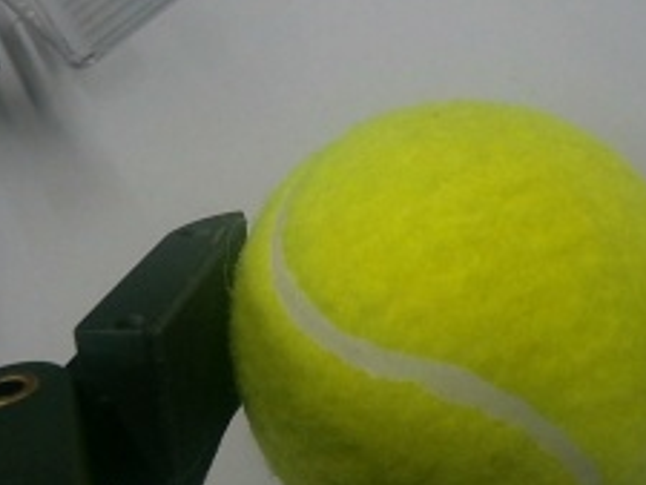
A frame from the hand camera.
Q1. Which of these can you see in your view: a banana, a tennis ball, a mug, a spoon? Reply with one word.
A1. Ball

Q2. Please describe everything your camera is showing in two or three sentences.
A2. A bright yellow-green tennis ball with a pale curved seam fills much of the right side of the view. A dark gripper finger sits against or close beside it on the left. The background is a plain pale grey surface, with part of a clear, transparent object in the top left corner.

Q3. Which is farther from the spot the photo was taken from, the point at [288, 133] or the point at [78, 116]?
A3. The point at [78, 116]

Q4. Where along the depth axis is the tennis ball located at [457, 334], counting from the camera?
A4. Approx. 7 cm

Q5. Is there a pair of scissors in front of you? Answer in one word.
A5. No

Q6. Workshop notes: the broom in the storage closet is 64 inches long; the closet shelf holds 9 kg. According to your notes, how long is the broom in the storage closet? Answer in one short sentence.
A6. The broom is 64 inches long.

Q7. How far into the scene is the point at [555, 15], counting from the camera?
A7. Approx. 21 cm

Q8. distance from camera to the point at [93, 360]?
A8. Approx. 7 cm

